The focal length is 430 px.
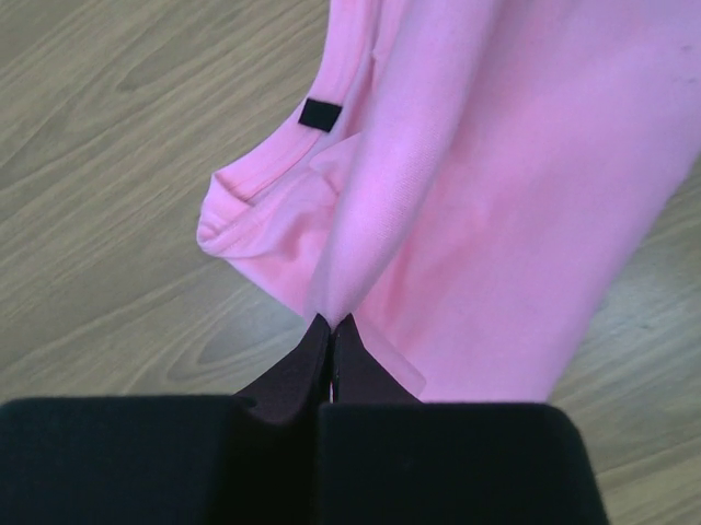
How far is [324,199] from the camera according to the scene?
226 millimetres

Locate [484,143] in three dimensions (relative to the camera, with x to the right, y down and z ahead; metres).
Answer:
(0.061, -0.058, 0.199)

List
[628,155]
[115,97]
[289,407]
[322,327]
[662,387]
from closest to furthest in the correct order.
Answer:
[289,407] → [322,327] → [628,155] → [662,387] → [115,97]

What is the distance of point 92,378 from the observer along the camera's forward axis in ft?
0.91

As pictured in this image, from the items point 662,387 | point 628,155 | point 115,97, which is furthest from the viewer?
point 115,97

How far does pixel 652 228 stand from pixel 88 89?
337 mm

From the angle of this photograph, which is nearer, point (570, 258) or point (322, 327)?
point (322, 327)

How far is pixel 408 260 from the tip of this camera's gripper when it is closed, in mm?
69

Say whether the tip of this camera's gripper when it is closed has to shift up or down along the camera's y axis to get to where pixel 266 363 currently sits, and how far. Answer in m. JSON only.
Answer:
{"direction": "down", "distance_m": 0.041}

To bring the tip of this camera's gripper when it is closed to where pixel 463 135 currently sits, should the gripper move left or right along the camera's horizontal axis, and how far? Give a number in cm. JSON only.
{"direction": "right", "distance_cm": 5.7}

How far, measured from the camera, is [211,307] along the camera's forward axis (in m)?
0.26

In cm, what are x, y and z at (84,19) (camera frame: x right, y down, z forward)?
(-16.6, -15.4, 26.2)

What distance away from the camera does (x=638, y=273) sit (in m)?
0.22

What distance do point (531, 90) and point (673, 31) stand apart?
0.230 ft

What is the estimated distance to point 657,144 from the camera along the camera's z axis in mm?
197

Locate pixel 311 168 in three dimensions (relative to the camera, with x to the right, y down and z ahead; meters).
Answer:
(-0.023, -0.054, 0.232)

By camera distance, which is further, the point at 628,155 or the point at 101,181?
the point at 101,181

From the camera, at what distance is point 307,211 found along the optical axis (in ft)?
0.74

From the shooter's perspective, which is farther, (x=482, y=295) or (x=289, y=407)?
(x=482, y=295)

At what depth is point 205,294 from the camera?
0.856 ft

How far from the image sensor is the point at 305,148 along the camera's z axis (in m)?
0.24

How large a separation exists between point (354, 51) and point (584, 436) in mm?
248

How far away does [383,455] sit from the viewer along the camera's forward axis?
0.03 metres

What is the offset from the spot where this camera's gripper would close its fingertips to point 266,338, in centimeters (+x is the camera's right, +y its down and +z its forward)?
(-4.6, 2.6, 10.7)

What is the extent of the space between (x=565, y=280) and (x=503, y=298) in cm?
3.1

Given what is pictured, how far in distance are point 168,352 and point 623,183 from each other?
0.881 feet

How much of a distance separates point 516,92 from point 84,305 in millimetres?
281
